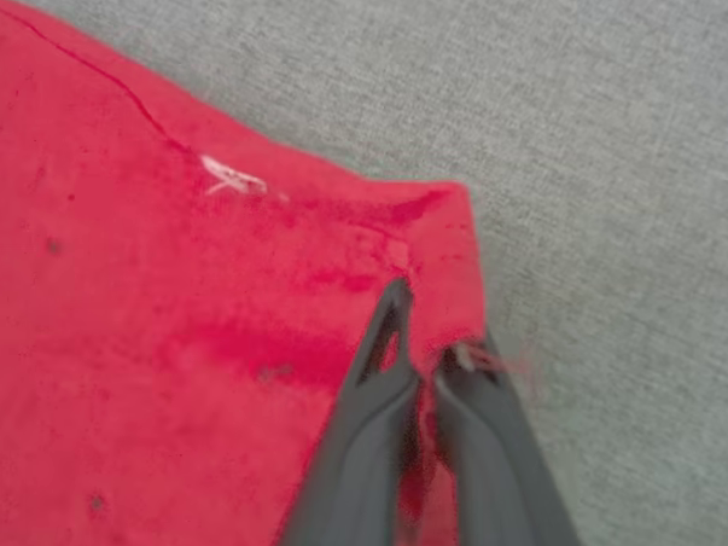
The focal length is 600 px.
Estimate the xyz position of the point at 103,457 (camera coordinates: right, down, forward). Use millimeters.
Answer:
(-59, 42, 140)

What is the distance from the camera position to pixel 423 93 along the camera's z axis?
154 mm

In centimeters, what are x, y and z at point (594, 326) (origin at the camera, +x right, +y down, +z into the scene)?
(5.6, 1.3, 14.0)

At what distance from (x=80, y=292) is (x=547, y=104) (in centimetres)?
12.6

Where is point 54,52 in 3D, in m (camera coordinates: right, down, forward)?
(-0.080, -0.058, 0.159)

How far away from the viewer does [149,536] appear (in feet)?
0.45

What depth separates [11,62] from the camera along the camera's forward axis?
0.16 meters

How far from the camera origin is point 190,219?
0.15 m

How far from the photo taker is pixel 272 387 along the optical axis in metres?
0.14

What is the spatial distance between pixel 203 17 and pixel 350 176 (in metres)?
0.06

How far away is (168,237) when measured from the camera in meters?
0.15

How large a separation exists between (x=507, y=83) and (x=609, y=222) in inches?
1.80

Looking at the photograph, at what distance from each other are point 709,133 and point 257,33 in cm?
12.4

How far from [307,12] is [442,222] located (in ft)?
0.24

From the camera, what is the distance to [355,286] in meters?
0.14

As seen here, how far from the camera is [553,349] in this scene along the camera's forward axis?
139 millimetres

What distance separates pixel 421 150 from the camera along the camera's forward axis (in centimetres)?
15.1

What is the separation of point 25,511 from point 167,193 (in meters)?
0.08
